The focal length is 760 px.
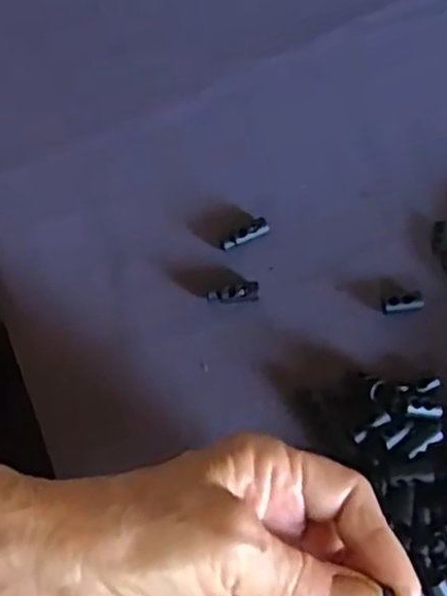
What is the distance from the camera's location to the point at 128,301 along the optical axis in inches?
14.09

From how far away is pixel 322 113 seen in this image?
0.398 m

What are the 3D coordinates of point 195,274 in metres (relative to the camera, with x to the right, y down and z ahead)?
(-0.013, -0.012, 0.363)

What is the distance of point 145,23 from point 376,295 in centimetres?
20.1

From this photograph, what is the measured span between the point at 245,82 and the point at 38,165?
0.119 m

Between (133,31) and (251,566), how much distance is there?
0.292 metres

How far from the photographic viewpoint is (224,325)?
0.355 meters

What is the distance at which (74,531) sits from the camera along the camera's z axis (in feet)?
0.794

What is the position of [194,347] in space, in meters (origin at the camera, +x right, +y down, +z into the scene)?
(-0.013, 0.022, 0.351)

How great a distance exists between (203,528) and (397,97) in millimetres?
258

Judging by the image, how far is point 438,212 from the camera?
1.215 feet

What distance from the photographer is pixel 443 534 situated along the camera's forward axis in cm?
31.1

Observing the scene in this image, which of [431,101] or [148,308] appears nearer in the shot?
[148,308]

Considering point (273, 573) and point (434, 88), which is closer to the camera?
point (273, 573)

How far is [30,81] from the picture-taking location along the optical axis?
1.298 feet

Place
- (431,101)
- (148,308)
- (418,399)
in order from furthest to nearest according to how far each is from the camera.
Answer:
(431,101)
(148,308)
(418,399)

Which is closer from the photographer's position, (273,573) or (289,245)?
(273,573)

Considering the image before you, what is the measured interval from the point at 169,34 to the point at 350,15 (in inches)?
4.10

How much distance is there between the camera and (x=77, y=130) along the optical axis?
1.291 feet

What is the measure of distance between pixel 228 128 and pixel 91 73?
0.080 meters

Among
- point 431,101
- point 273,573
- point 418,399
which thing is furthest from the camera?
point 431,101

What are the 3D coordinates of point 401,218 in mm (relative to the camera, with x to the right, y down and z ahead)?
(88, -40, 373)

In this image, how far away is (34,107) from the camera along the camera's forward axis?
392mm
